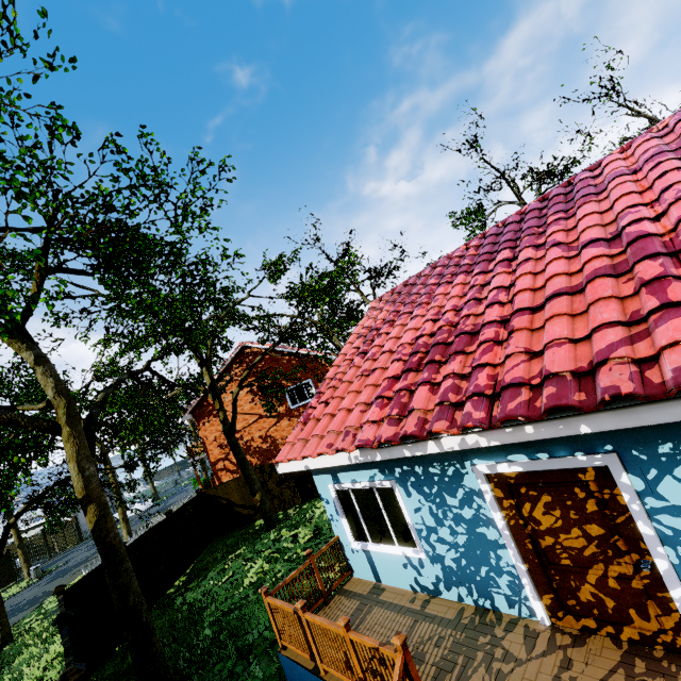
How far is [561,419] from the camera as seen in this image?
3.43 meters

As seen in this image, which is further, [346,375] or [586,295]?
[346,375]

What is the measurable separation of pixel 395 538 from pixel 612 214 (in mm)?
6578

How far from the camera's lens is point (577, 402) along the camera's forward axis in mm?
3320

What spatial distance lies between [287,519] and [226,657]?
24.1 feet

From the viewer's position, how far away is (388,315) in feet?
30.2

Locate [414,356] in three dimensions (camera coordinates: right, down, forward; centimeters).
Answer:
(138, 31, 635)

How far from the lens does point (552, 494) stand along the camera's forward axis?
427cm

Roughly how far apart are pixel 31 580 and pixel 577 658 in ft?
122

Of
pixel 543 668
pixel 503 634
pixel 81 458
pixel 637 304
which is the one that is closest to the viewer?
pixel 637 304

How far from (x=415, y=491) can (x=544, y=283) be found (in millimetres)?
3917

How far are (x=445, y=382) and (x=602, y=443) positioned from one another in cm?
193

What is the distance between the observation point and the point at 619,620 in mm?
4016

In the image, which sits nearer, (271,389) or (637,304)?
(637,304)

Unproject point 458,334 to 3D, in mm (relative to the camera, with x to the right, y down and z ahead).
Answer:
(1996, -99, 5781)

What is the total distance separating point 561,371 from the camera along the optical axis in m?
3.65

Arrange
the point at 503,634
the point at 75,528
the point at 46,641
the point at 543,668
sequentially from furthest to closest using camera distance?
1. the point at 75,528
2. the point at 46,641
3. the point at 503,634
4. the point at 543,668

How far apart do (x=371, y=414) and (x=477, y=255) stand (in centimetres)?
480

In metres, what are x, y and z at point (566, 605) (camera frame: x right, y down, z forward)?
(2.93, 3.44, 4.41)

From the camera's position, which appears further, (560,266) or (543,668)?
(560,266)

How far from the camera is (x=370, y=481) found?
650 centimetres

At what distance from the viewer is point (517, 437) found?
3.77m

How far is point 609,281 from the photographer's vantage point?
4.15 m
